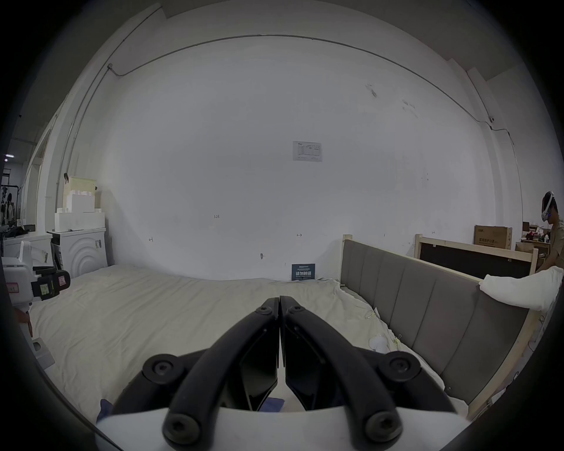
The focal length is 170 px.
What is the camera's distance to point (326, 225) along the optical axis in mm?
1203

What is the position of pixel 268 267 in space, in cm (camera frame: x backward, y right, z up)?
(-119.2, -10.3, -30.2)

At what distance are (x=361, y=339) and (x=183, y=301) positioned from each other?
850 millimetres

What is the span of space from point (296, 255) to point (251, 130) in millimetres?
1014

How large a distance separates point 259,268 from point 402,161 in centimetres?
156.3

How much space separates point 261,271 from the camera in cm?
119.0

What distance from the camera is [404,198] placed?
122.7cm

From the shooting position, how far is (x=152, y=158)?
1.09 metres

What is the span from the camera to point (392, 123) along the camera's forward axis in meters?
1.19

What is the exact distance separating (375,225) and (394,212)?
0.24 m

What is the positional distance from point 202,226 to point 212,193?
0.831 feet

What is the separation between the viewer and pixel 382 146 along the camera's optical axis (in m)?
1.20

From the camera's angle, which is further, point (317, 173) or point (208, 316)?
point (317, 173)

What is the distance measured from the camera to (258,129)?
44.98 inches

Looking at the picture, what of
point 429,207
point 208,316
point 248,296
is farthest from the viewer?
point 429,207

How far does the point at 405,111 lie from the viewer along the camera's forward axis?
1184mm

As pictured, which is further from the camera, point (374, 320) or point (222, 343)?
point (374, 320)

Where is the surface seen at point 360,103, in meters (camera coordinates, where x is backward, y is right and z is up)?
(-1.167, 0.731, 1.142)

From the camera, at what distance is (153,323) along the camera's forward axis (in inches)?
18.97

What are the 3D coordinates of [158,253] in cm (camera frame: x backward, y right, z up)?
(-113.7, -103.7, -22.8)

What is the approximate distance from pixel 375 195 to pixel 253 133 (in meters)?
1.09

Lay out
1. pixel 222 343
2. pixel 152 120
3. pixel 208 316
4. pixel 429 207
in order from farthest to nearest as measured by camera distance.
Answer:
pixel 429 207 → pixel 152 120 → pixel 208 316 → pixel 222 343

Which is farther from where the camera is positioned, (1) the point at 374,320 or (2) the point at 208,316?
(2) the point at 208,316
